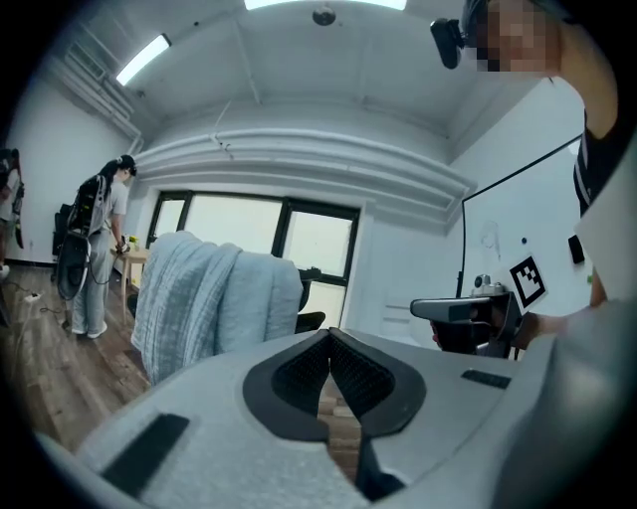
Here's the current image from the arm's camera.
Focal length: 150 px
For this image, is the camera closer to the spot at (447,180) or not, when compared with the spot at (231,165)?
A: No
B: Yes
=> B
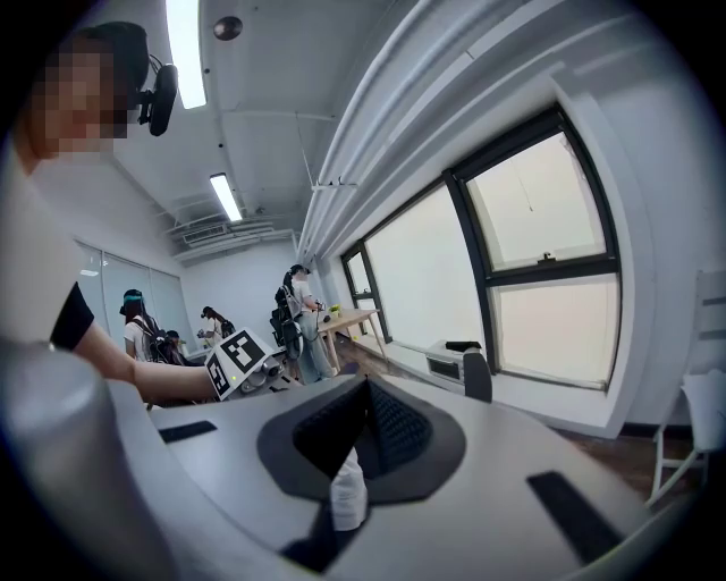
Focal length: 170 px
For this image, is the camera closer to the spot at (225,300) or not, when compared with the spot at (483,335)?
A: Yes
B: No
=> B
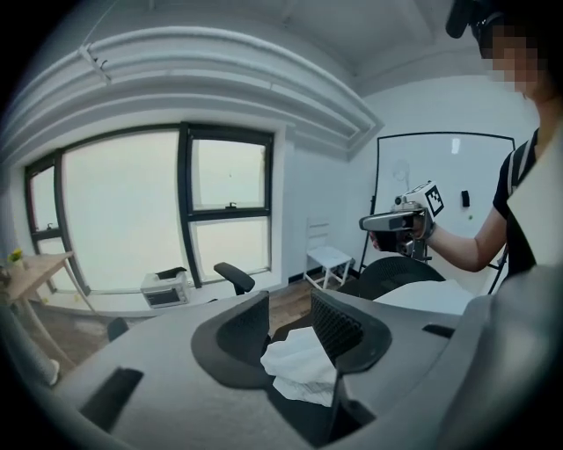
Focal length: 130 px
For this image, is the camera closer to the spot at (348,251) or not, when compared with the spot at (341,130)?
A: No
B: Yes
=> A
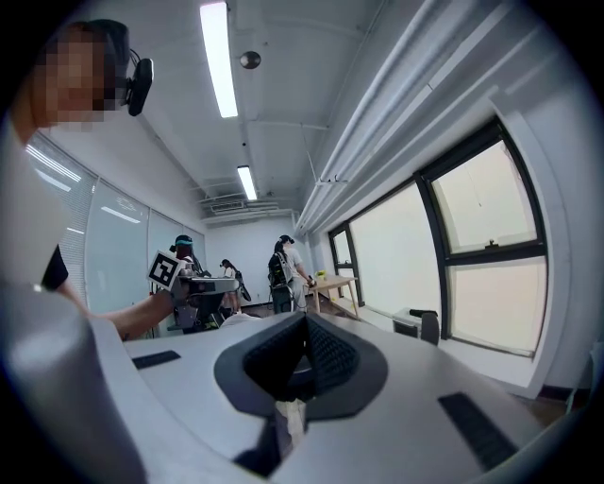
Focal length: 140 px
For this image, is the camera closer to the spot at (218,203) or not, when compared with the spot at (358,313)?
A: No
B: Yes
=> A
